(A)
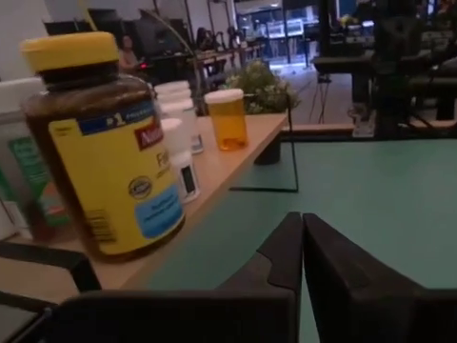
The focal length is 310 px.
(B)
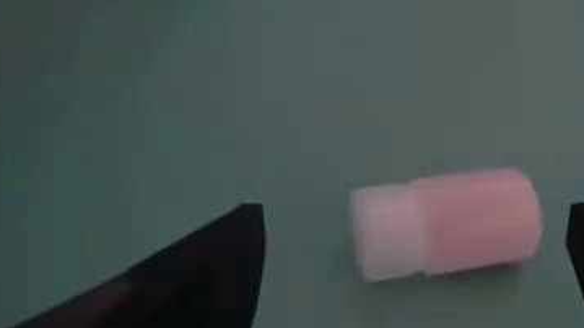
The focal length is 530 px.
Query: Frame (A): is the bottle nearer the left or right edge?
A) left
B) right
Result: A)
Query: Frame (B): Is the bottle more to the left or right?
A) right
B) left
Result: A)
